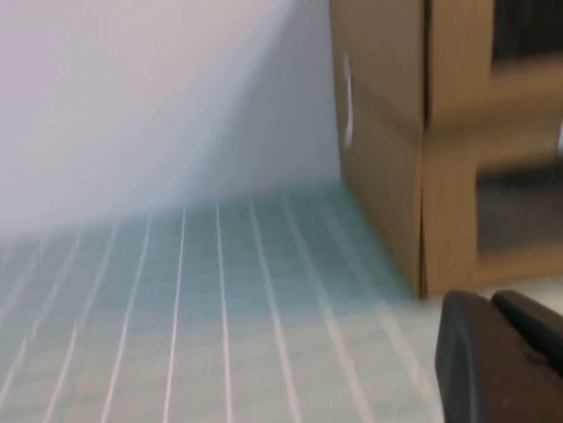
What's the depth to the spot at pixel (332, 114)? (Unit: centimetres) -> Roughly 70.4 cm from the viewpoint.
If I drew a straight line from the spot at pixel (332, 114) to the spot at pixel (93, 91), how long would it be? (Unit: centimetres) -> My estimate is 30.4 cm.
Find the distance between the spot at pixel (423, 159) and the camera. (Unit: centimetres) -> That's 42.5 cm.
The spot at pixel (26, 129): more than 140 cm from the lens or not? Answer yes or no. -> No
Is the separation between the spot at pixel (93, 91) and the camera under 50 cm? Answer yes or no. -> No
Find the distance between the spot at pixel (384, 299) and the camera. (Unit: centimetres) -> The depth is 50.9 cm.
